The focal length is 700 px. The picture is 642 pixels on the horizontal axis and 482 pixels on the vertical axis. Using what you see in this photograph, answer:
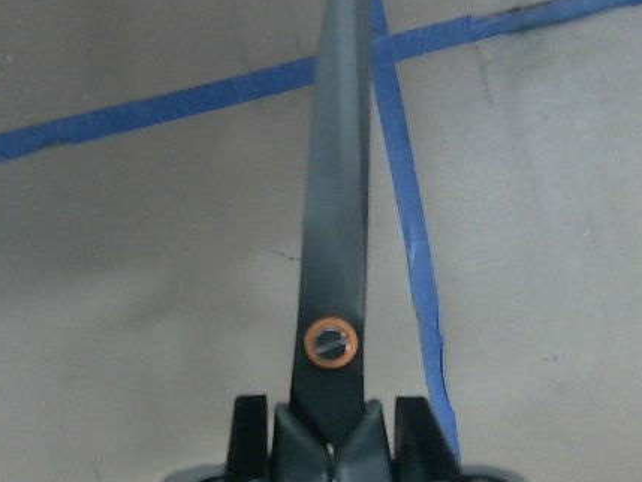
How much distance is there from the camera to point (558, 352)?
0.314 m

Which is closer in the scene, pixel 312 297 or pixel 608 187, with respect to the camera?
pixel 312 297

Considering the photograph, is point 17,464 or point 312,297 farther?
point 17,464

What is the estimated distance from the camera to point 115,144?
26.2cm

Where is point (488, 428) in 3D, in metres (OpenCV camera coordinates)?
(0.076, 0.085, 0.318)

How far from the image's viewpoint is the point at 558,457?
12.92 inches

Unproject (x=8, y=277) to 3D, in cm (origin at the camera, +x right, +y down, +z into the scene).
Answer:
(-12.2, 1.4, 26.8)

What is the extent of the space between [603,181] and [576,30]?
6.2 cm

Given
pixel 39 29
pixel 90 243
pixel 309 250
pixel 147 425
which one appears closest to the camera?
pixel 309 250

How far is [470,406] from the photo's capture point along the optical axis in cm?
31.4

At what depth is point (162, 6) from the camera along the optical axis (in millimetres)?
253

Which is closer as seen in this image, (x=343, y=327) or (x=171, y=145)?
(x=343, y=327)

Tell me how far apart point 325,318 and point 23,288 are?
0.172m

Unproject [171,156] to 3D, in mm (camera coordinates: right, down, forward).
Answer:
(-57, -32, 267)

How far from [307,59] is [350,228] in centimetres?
14.0

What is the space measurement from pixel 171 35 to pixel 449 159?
0.118m

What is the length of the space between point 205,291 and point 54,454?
97mm

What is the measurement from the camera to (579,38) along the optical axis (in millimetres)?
281

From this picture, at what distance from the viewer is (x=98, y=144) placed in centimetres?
26.1

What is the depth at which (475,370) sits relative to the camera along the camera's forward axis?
0.310m

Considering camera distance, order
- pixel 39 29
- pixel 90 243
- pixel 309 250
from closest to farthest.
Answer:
pixel 309 250, pixel 39 29, pixel 90 243

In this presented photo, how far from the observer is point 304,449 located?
0.465 ft

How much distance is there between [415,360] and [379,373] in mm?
17
